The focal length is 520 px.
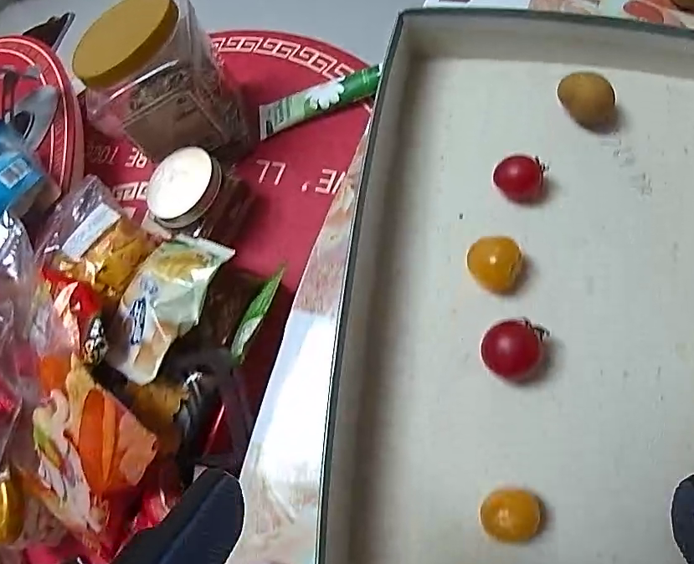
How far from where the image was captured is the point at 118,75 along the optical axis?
1.249 feet

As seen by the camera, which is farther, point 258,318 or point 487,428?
point 258,318

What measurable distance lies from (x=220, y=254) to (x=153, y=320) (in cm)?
7.1

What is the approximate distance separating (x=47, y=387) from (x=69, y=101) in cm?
38.2

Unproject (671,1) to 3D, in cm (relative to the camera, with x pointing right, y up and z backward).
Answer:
(19.5, 18.9, -24.8)

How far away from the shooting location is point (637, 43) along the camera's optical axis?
8.51 inches

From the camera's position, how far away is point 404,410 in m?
0.203

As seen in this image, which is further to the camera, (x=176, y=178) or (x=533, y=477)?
(x=176, y=178)

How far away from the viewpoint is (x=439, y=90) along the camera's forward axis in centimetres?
25.5

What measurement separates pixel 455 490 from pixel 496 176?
0.133m

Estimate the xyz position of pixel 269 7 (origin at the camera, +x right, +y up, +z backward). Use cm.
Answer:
(-22.5, 68.9, -116.8)

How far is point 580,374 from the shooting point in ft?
0.617

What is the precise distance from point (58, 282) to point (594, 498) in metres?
0.429

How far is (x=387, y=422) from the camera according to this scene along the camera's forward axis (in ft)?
0.669

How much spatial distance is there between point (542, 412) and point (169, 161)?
400mm

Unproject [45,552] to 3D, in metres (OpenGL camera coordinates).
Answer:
(-0.348, -0.275, -0.439)

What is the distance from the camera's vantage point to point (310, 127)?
1.697 feet

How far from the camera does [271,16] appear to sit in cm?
115.3

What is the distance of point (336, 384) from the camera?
18.1 cm

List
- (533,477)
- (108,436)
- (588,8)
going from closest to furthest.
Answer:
(533,477) < (588,8) < (108,436)

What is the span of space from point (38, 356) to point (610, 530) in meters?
0.410

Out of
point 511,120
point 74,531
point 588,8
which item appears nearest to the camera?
point 511,120

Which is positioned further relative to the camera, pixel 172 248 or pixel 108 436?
pixel 172 248
